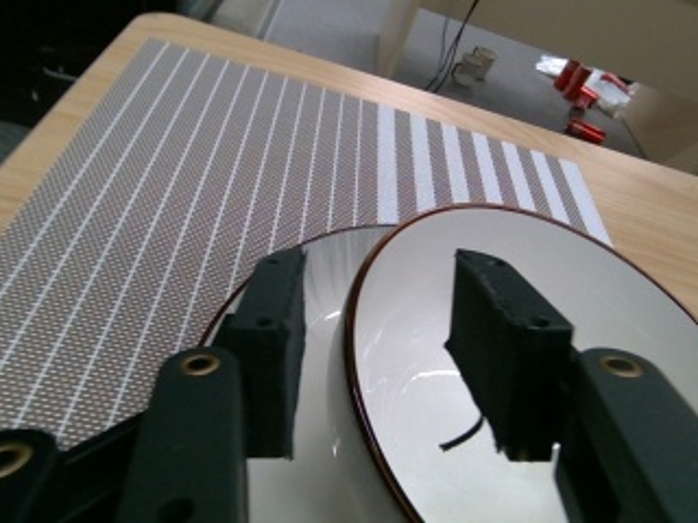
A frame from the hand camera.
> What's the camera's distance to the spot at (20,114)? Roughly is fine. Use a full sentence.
Along the camera's viewing axis, the spot at (20,114) is 108 cm out.
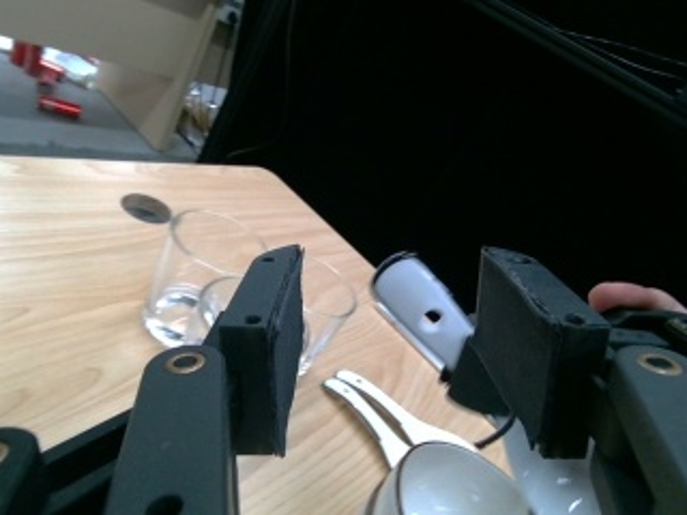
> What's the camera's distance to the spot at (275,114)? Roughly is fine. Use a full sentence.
Along the camera's viewing axis, the spot at (275,114) is 156 cm out.
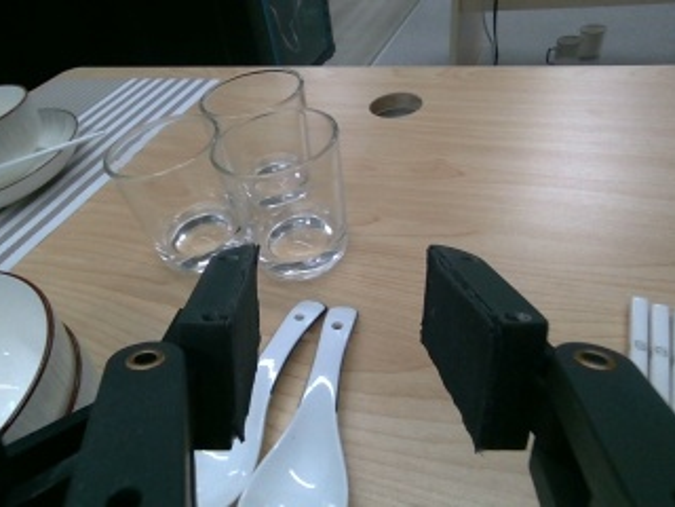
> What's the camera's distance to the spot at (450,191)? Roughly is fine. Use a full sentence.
Along the camera's viewing axis, the spot at (450,191) is 34 cm out.
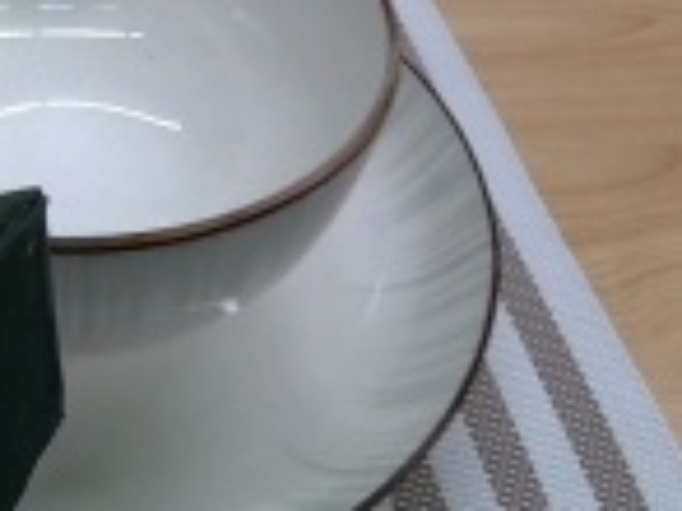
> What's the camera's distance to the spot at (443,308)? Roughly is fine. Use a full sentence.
Along the camera's viewing axis, the spot at (443,308) is 21 cm out.
